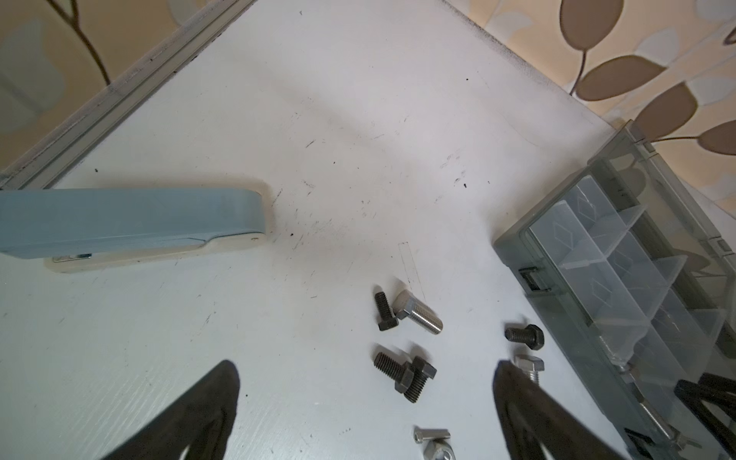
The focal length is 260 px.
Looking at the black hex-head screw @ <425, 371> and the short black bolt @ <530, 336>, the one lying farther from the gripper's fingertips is the short black bolt.
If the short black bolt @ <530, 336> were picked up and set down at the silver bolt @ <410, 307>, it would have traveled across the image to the left.
